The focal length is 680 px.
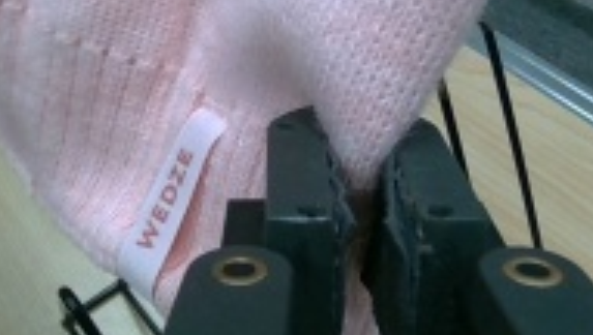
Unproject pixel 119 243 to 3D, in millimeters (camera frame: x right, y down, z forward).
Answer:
(-40, 17, 155)

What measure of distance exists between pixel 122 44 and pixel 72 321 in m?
0.24

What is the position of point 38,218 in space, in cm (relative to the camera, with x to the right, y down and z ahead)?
(-14.6, 2.9, 38.3)

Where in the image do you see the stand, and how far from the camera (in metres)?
[91, 327], 0.344 metres

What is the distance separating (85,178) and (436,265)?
0.11 m

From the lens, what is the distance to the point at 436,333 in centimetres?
7.5

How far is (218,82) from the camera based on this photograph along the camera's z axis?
13.4 cm

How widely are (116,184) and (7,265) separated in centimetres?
24.4

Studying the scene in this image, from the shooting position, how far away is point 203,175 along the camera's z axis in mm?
141

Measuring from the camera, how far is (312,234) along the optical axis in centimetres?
7.6

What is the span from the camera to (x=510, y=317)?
0.06 metres

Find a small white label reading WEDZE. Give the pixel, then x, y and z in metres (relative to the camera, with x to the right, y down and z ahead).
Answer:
(169, 200), at (-0.027, 0.007, 0.146)

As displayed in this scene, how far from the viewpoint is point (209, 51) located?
13.5 centimetres

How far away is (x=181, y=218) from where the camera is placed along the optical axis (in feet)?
0.48

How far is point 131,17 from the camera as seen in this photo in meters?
0.14
